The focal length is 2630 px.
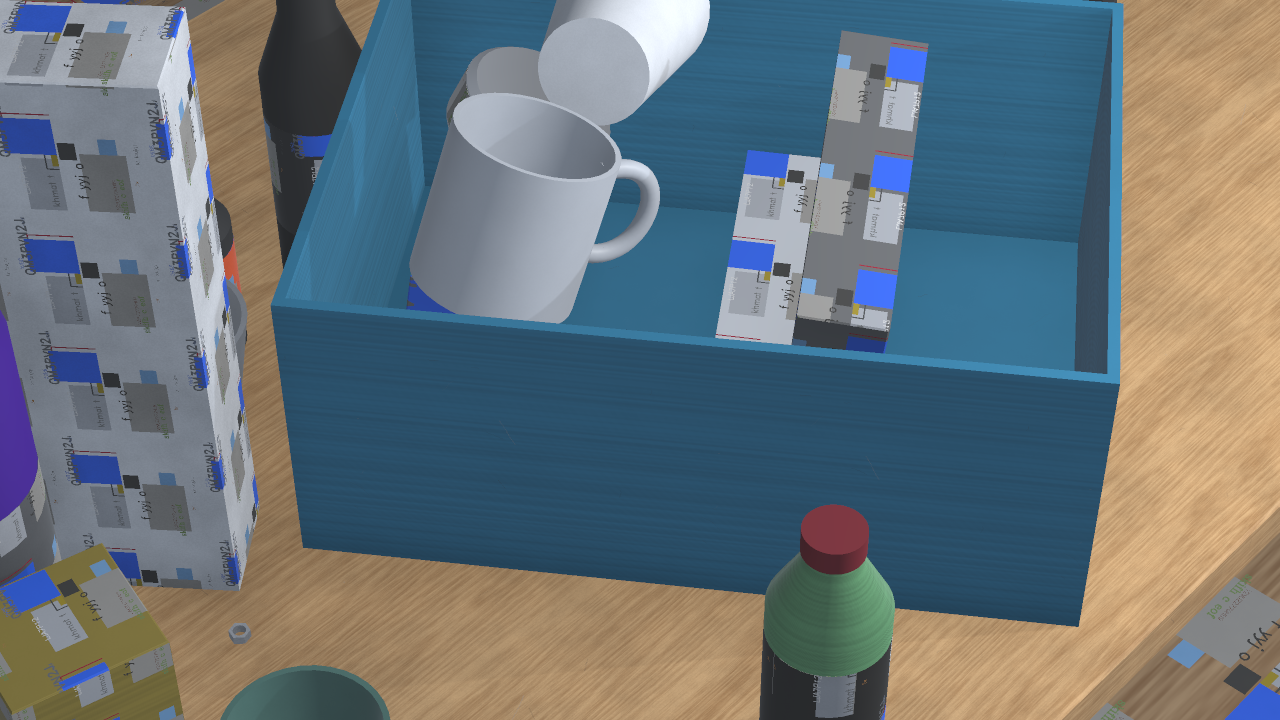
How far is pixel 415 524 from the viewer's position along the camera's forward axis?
1.340m

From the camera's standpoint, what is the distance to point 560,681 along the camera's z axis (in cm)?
129.8

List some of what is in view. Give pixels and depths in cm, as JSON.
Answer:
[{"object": "bottle", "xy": [827, 626], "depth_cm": 116.1}, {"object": "nut", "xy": [237, 629], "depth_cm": 132.0}]

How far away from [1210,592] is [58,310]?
603mm

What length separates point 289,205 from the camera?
1470 mm

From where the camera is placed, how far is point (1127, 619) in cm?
132.7

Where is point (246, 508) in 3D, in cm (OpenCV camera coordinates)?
(-20.2, 7.6, 134.9)

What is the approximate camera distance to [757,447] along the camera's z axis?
126.7cm

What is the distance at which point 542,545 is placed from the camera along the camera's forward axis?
133.7cm

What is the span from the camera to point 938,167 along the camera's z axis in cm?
150.9

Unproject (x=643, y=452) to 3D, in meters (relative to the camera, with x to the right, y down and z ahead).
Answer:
(0.002, 0.045, 1.281)

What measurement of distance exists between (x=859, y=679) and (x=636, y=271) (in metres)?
0.400

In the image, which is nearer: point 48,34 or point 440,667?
point 48,34

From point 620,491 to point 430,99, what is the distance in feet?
1.090

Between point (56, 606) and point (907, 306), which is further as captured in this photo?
point (907, 306)

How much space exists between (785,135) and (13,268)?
0.491 metres

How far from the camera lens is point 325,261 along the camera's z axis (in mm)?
1328
